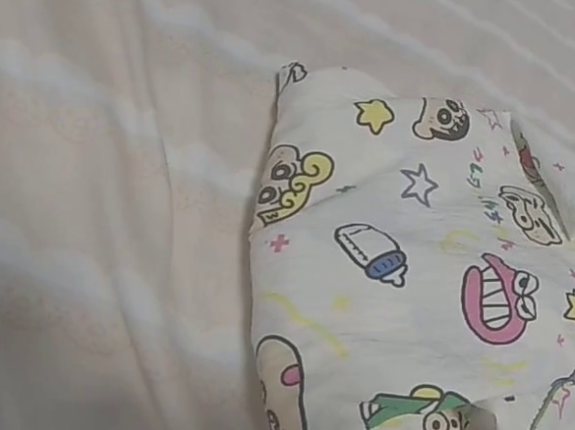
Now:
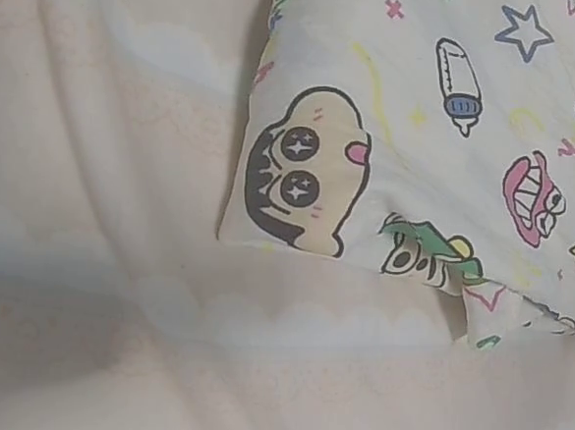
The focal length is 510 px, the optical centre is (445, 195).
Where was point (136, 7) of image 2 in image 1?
[198, 322]
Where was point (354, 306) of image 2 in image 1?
out of view
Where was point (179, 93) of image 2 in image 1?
[238, 379]
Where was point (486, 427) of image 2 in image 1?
out of view
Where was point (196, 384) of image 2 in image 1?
out of view
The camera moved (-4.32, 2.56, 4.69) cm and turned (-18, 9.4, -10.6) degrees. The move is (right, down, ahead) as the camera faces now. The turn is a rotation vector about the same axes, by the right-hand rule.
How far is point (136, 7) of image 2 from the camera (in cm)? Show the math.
Same point in image 1: (198, 322)
Lens distortion: too large to triangulate
Estimated depth ≈ 12.8 cm
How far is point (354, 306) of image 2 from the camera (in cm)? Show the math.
Same point in image 1: out of view, so can't triangulate
Estimated depth ≈ 18.9 cm
